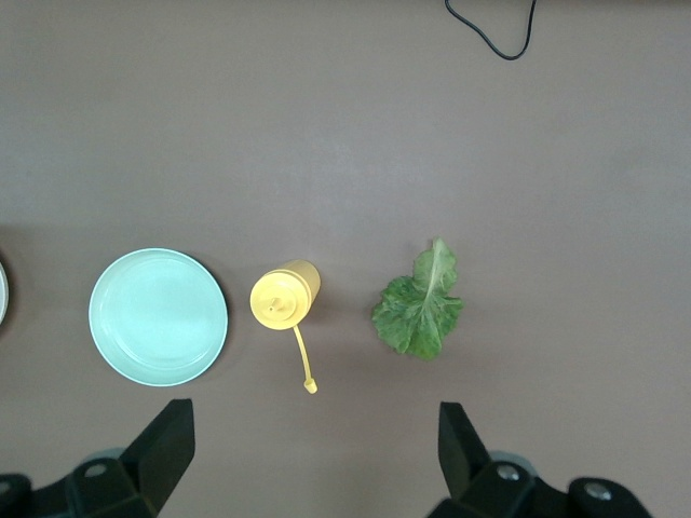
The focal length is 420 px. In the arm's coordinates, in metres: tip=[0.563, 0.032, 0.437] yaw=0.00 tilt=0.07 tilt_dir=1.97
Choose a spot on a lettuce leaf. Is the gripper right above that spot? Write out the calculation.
Lettuce leaf: pixel (419, 307)
Going straight down, the gripper lands at: (346, 287)
Offset right in the image ≈ 0.102 m
Offset up in the image ≈ -0.026 m
Image right, in the arm's axes = (cos(yaw), sin(yaw)) = (cos(0.00), sin(0.00)) = (1.000, 0.000)
Image up, in the arm's axes = (-sin(yaw), cos(yaw)) = (0.000, 1.000)
Move = offset right * image right + offset up * image up = 0.102 * (1.000, 0.000) + (-0.026) * (0.000, 1.000) = (0.102, -0.026) m
Goal = tip + move = (0.563, 0.032) + (0.102, -0.026) = (0.665, 0.006) m
Distance to move = sqrt(0.102^2 + (-0.026)^2) = 0.105 m
Lined up (within 0.02 m)? 0.105 >= 0.02, so no
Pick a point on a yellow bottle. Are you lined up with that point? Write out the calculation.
Yellow bottle: pixel (285, 296)
Going straight down, the gripper lands at: (346, 287)
Offset right in the image ≈ -0.059 m
Offset up in the image ≈ 0.010 m, ignoring height (the point only appears below the landing spot because of the viewpoint)
Image right, in the arm's axes = (cos(yaw), sin(yaw)) = (cos(0.00), sin(0.00)) = (1.000, 0.000)
Image up, in the arm's axes = (-sin(yaw), cos(yaw)) = (0.000, 1.000)
Move = offset right * image right + offset up * image up = -0.059 * (1.000, 0.000) + 0.010 * (0.000, 1.000) = (-0.059, 0.010) m
Goal = tip + move = (0.563, 0.032) + (-0.059, 0.010) = (0.504, 0.042) m
Distance to move = sqrt((-0.059)^2 + 0.010^2) = 0.060 m
Lined up (within 0.02 m)? 0.060 >= 0.02, so no
